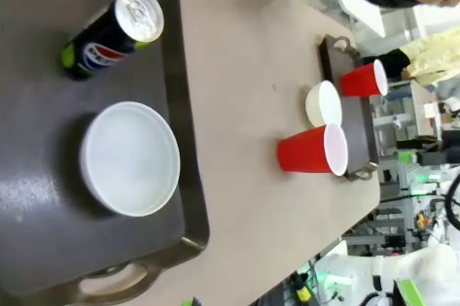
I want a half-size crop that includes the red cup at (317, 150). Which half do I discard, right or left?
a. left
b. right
a

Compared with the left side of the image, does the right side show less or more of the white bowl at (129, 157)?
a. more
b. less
b

